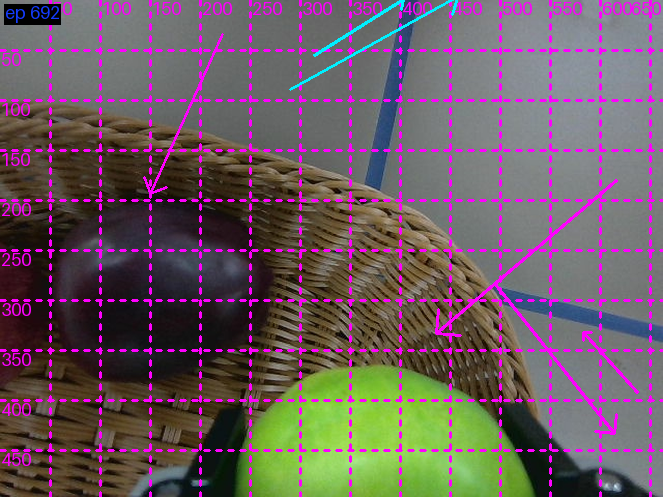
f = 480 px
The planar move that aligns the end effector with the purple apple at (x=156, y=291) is 8.2 centimetres to the left and 3.8 centimetres up.
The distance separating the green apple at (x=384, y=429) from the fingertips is 3.7 centimetres.
